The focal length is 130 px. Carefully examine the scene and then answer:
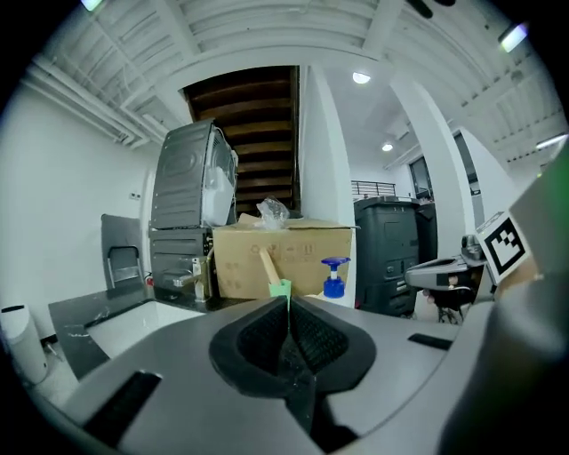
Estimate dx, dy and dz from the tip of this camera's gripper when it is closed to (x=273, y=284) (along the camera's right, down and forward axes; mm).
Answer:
(-48, 117, 280)

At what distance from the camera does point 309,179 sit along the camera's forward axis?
1454mm

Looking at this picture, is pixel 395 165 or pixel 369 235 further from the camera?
pixel 395 165

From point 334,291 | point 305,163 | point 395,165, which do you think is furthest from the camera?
point 395,165

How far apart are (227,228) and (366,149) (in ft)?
22.832

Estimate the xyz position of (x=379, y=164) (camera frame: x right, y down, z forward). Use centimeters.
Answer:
(417.3, -289.5, 504.4)

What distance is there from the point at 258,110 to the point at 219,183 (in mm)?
1101

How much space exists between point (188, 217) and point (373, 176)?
6648 millimetres

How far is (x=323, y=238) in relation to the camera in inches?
17.57

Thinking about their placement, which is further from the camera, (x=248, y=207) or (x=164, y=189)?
(x=248, y=207)

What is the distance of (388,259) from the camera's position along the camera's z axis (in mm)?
751

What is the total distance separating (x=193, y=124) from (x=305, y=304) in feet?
4.381

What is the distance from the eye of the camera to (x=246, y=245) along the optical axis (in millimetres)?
456

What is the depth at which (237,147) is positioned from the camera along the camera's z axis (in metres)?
1.633

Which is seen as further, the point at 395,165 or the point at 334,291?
the point at 395,165

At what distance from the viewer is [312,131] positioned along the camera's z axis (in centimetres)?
112.6

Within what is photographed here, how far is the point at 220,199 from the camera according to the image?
890 millimetres

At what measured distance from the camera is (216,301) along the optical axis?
43.3 cm

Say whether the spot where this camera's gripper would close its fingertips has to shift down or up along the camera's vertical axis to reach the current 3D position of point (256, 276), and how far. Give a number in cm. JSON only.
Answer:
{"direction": "down", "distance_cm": 12.1}

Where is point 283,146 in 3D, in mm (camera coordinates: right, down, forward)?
(-47, -1103, 1627)

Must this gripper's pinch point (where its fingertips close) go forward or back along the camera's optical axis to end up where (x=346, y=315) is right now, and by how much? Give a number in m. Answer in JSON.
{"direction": "back", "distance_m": 0.039}

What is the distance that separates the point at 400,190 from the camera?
15.961 ft

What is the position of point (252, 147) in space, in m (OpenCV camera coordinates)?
(-0.470, -1.098, 1.634)

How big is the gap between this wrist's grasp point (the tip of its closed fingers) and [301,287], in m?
0.396

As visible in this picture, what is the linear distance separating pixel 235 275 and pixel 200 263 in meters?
0.135

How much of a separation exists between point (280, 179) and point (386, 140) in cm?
553.7

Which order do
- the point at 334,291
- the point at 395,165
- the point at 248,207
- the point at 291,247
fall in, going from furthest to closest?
the point at 395,165 > the point at 248,207 > the point at 291,247 > the point at 334,291
